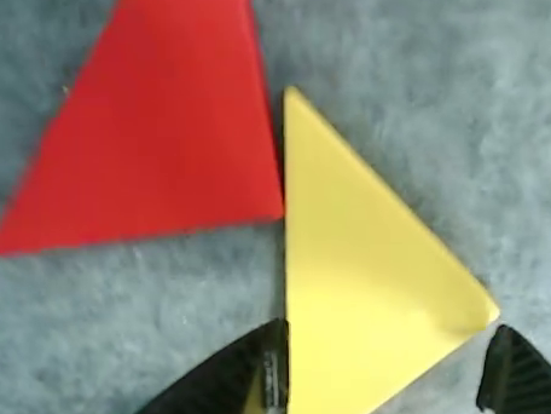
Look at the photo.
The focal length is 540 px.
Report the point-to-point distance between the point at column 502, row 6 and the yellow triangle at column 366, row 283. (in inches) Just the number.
2.6
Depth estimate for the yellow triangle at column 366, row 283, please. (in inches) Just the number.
4.9
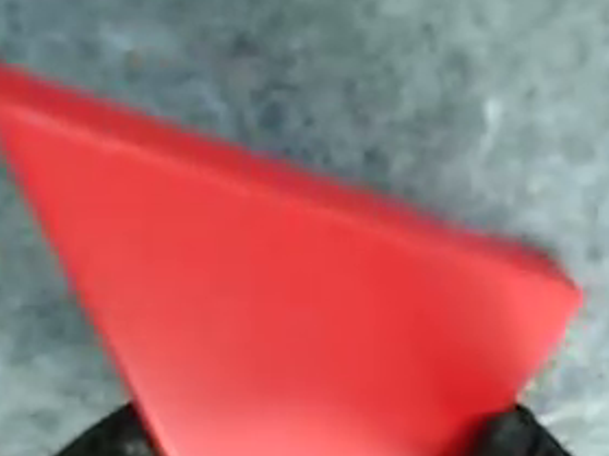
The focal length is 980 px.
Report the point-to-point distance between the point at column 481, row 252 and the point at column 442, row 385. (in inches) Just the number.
0.6
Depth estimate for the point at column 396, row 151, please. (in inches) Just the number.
4.1
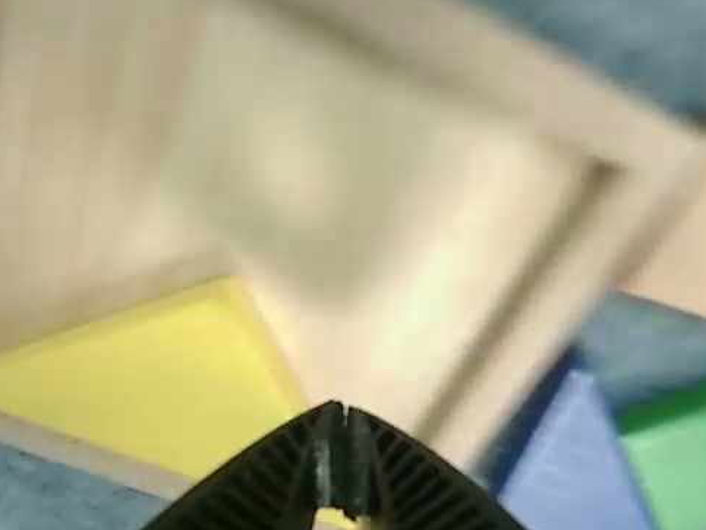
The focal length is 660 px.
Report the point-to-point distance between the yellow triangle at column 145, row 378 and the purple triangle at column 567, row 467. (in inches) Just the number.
3.7
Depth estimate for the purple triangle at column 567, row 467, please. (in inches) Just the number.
5.6
